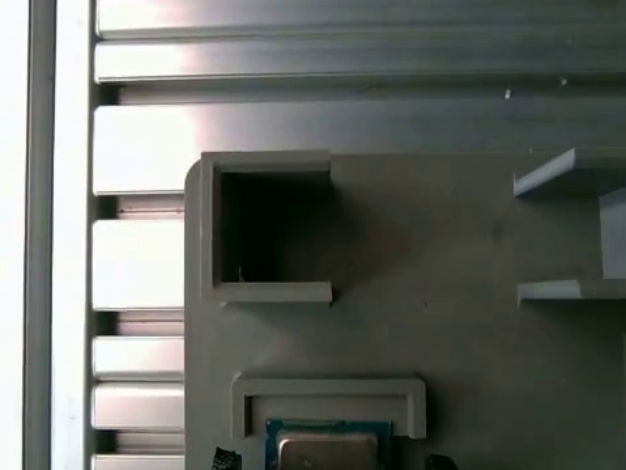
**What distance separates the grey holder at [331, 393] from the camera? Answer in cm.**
About 15.3 centimeters.

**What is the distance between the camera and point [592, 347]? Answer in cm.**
Close to 16.4 centimeters.

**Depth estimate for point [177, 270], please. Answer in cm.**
17.5 centimeters, roughly.

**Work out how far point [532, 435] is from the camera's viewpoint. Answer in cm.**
16.1 centimeters from the camera.

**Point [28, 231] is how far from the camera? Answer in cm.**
Depth: 17.7 centimeters.

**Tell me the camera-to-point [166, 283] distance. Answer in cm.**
That's 17.5 centimeters.

